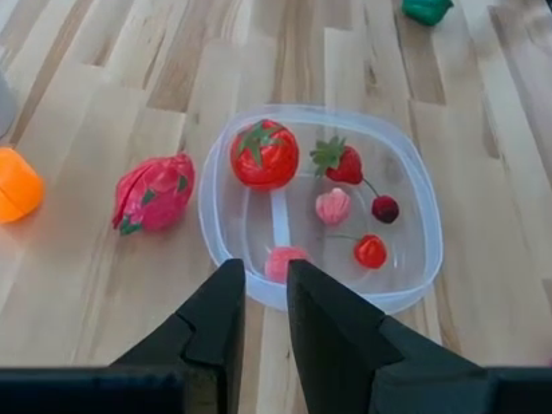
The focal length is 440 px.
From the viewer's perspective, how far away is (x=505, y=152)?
0.456 metres

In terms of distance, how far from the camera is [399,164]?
392 mm

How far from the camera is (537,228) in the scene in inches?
16.04

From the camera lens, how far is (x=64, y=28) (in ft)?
1.456

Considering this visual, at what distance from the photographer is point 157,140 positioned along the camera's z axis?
0.385 meters

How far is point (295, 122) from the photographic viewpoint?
1.195 feet

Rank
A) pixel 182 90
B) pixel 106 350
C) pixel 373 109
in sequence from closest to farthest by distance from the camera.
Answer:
pixel 106 350, pixel 182 90, pixel 373 109

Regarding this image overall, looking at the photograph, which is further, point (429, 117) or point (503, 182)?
point (429, 117)

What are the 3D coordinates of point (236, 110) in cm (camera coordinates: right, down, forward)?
(-3.9, -9.4, 42.2)

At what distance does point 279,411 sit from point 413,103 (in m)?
0.339

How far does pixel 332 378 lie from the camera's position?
0.076m

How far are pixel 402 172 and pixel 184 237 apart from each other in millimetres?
195

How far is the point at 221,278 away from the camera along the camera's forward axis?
9.2cm

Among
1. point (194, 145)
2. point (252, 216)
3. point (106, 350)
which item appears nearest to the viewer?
point (106, 350)

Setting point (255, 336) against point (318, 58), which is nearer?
point (255, 336)

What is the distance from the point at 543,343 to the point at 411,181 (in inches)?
6.11

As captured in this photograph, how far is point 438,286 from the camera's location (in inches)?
13.99

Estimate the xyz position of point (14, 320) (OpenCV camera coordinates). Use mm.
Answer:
(-178, 78, 278)

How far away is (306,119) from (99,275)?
0.676 ft

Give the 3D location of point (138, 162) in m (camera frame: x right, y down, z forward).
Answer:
(-0.119, -0.038, 0.367)

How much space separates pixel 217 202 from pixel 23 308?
15.4cm

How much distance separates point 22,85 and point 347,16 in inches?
15.06
